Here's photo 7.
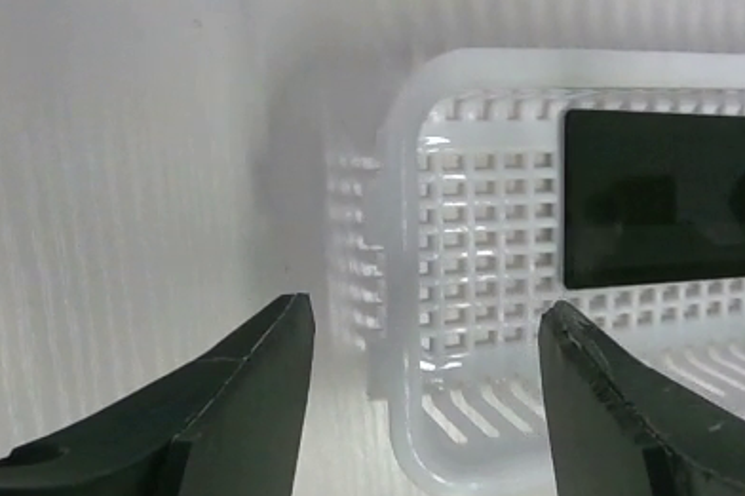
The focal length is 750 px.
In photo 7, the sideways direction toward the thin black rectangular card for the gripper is right.
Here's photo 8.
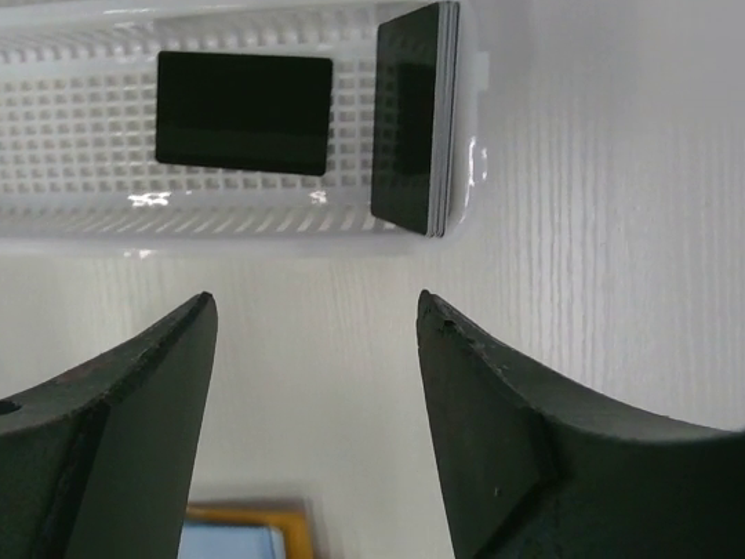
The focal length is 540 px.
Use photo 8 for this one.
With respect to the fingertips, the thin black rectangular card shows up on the left side of the frame.
